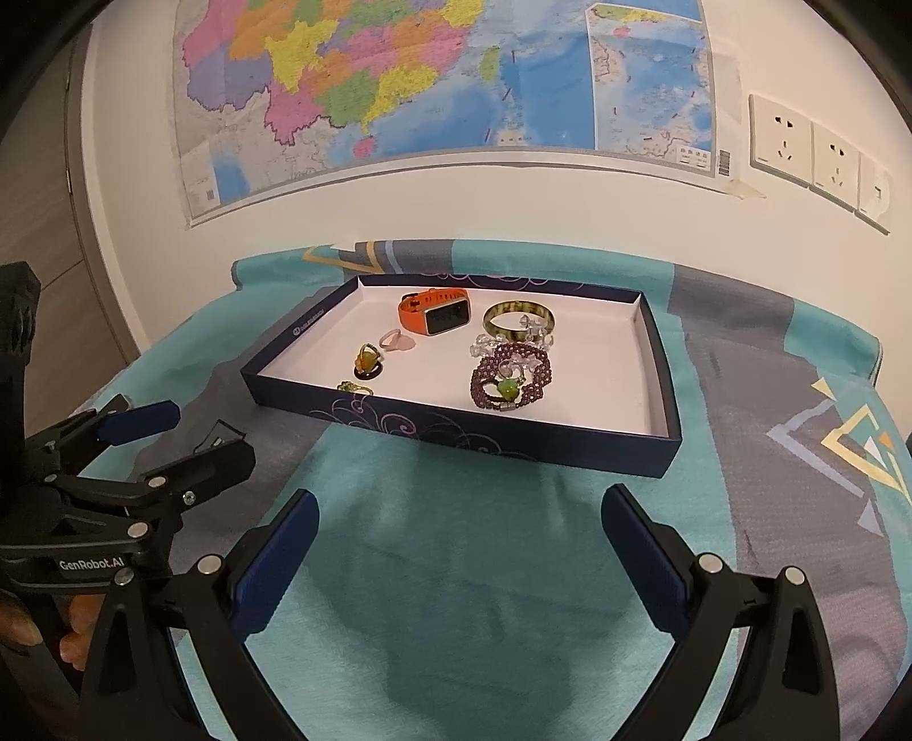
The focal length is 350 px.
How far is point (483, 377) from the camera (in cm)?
24.0
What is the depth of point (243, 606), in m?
0.056
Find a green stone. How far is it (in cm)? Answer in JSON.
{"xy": [508, 387], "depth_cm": 22.6}
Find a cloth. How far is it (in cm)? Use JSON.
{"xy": [460, 598], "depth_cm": 13.3}
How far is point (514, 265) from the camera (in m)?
0.368
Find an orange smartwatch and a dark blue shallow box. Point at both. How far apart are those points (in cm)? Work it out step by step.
Orange smartwatch: pixel (432, 312), depth ≈ 28.5 cm
Dark blue shallow box: pixel (495, 433), depth ≈ 18.2 cm
Difference across the image ≈ 9.8 cm
Depth difference = 28.5 - 18.2 = 10.3 cm
Straight-line distance = sqrt(difference across the image^2 + depth difference^2) = sqrt(9.8^2 + 10.3^2) = 14.2 cm
